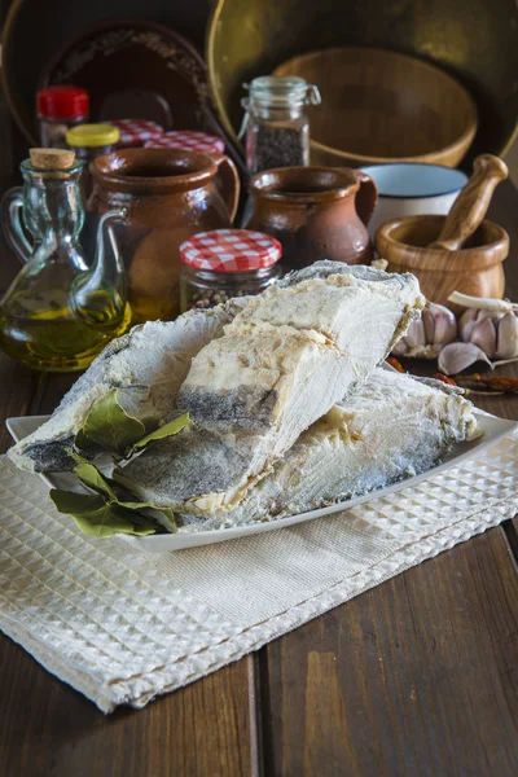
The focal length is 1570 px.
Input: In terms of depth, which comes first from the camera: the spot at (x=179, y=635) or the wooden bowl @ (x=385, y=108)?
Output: spot at (x=179, y=635)
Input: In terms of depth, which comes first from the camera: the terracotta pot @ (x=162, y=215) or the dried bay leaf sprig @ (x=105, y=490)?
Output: dried bay leaf sprig
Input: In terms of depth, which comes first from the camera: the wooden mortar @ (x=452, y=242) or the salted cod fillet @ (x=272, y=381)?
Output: salted cod fillet
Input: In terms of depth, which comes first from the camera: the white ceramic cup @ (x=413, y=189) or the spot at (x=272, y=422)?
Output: spot at (x=272, y=422)
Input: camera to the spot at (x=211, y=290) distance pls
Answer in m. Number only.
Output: 1.198
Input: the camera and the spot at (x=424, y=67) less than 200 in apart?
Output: Yes
